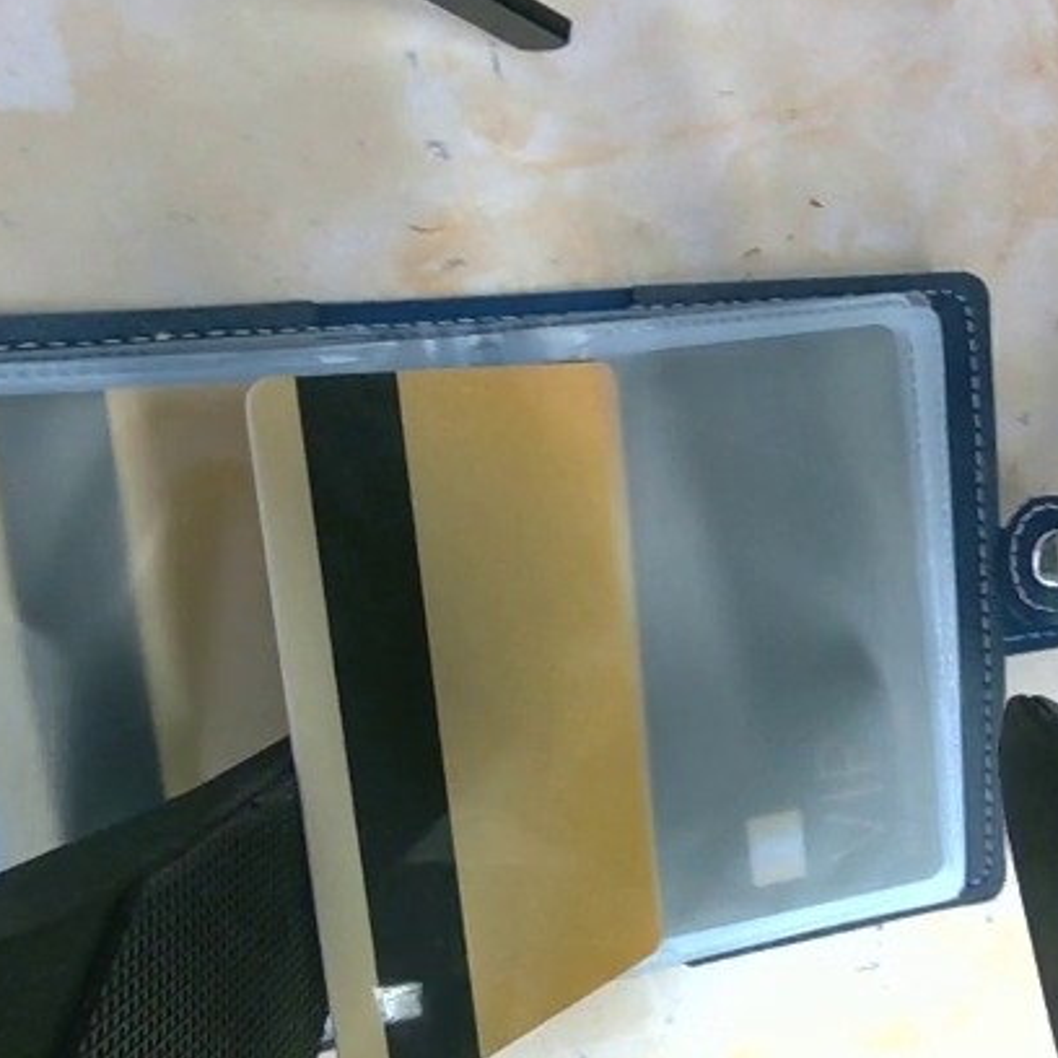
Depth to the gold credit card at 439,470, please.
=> About 124mm.
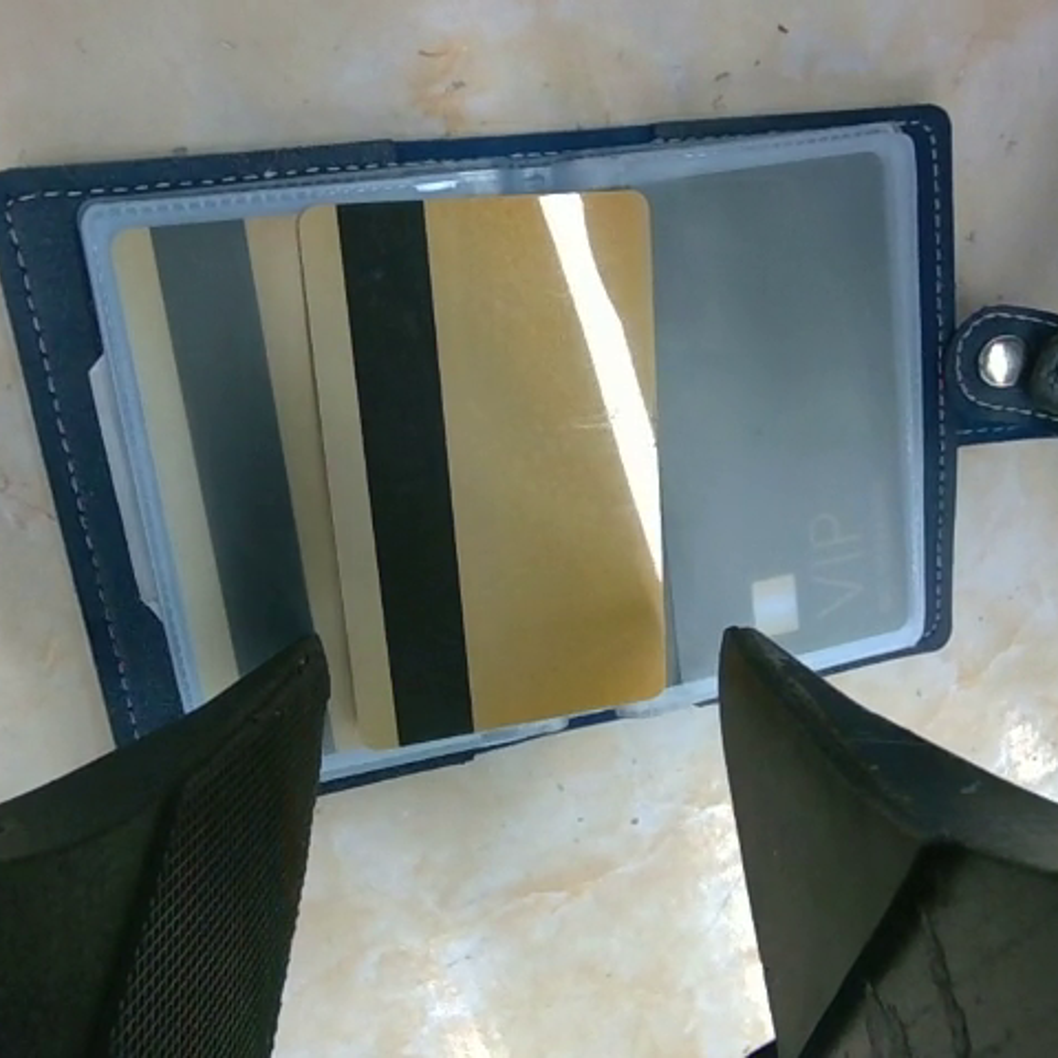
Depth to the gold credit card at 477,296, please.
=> About 148mm.
